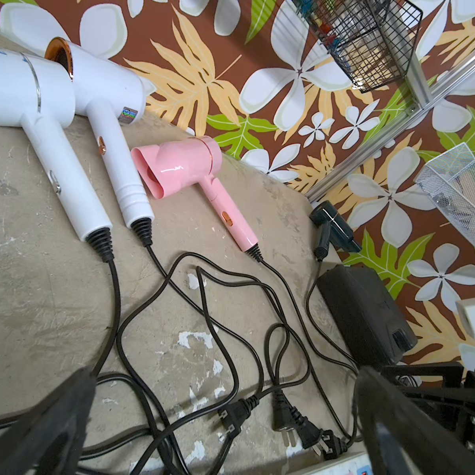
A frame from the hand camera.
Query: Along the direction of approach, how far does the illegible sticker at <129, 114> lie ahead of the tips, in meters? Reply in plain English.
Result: Counting only the direction the gripper points, the illegible sticker at <129, 114> is ahead of the jaw tips by 0.350 m.
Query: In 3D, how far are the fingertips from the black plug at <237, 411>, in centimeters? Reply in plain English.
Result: The distance from the fingertips to the black plug at <237, 411> is 20.4 cm.
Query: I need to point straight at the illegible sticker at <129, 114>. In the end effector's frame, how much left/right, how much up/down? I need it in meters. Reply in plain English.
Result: To center the illegible sticker at <129, 114> on the tool axis, the gripper moves 0.141 m left and 0.058 m up.
